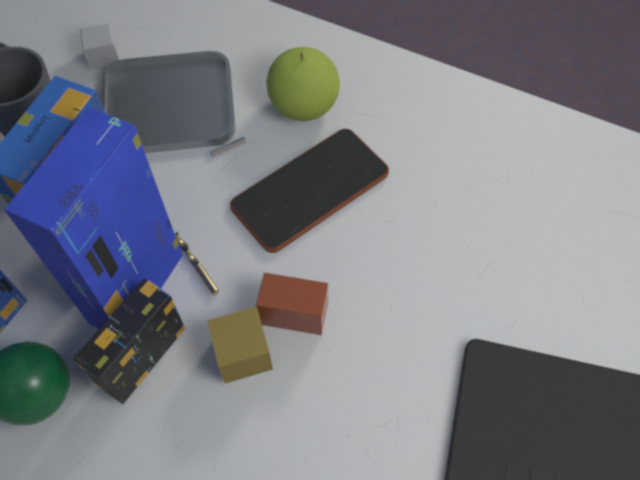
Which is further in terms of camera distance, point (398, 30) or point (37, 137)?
point (398, 30)

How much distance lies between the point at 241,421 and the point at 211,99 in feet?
1.13

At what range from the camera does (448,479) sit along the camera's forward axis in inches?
21.90

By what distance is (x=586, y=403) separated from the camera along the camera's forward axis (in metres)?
0.58

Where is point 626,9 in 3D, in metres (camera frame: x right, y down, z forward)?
(0.842, -0.633, 1.963)

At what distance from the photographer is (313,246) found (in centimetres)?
67.2

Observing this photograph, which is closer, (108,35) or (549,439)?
(549,439)

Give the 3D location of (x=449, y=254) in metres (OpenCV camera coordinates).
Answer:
(0.121, 0.014, 0.667)

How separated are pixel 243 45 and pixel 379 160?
8.62 inches

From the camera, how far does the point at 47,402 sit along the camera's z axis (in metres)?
0.56

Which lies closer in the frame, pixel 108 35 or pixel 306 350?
pixel 306 350

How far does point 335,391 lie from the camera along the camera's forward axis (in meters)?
0.60

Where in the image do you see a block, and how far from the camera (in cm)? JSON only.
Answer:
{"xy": [240, 345], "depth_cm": 57.9}

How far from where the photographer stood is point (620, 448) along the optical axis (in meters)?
0.57

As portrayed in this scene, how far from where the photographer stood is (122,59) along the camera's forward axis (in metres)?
0.77

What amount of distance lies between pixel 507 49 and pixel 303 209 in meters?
1.40

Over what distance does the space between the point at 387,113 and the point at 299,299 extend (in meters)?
0.25

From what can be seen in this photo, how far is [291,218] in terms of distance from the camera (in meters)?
0.68
